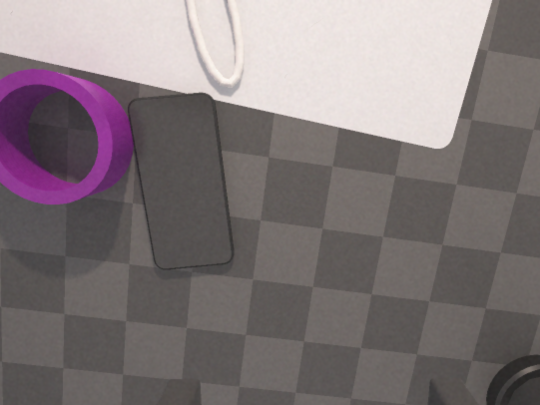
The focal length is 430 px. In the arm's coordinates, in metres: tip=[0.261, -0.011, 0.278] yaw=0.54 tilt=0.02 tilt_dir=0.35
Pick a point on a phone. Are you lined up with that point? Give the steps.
Phone: at (182, 180)
Spot straight below the gripper: (292, 231)
Gap right in the picture ≈ -0.093 m
Gap up in the picture ≈ 0.047 m
Picture right, in the arm's axes = (cos(yaw), sin(yaw)) = (cos(0.54), sin(0.54)) = (0.858, 0.514)
Picture up, in the arm's axes = (-sin(yaw), cos(yaw)) = (-0.514, 0.858)
Move = gap right * picture right + gap up * picture up = -0.093 * (0.858, 0.514) + 0.047 * (-0.514, 0.858) = (-0.104, -0.007) m
New position = tip + move = (0.261, -0.011) + (-0.104, -0.007) = (0.157, -0.018) m
Length of the move = sqrt((-0.104)^2 + (-0.007)^2) = 0.104 m
Lined up (within 0.02 m)? 0.104 >= 0.02, so no
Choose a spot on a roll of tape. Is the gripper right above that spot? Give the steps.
Roll of tape: at (14, 146)
Spot straight below the gripper: (292, 231)
Gap right in the picture ≈ -0.220 m
Gap up in the picture ≈ 0.073 m
Picture right, in the arm's axes = (cos(yaw), sin(yaw)) = (cos(0.54), sin(0.54)) = (0.858, 0.514)
Picture up, in the arm's axes = (-sin(yaw), cos(yaw)) = (-0.514, 0.858)
Move = gap right * picture right + gap up * picture up = -0.220 * (0.858, 0.514) + 0.073 * (-0.514, 0.858) = (-0.226, -0.050) m
New position = tip + move = (0.261, -0.011) + (-0.226, -0.050) = (0.035, -0.061) m
Length of the move = sqrt((-0.226)^2 + (-0.050)^2) = 0.231 m
Lined up (within 0.02 m)? 0.231 >= 0.02, so no
